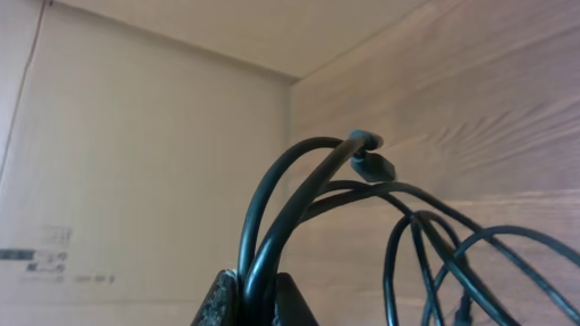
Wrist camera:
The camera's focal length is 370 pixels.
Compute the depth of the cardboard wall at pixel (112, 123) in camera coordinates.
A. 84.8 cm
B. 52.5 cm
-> A
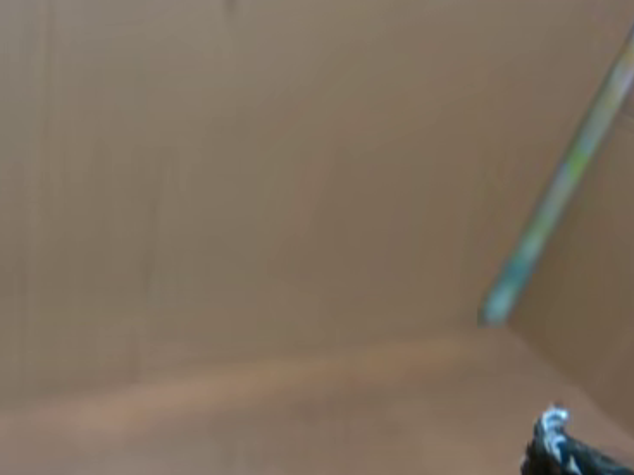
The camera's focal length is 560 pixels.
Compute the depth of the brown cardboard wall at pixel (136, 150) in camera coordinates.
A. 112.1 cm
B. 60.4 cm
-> B
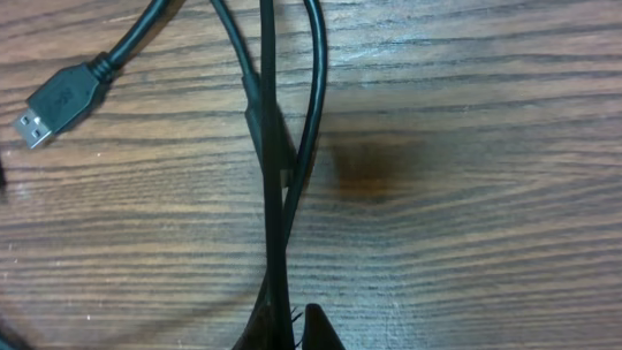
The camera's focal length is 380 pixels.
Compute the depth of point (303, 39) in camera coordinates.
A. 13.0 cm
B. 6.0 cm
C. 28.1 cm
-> A
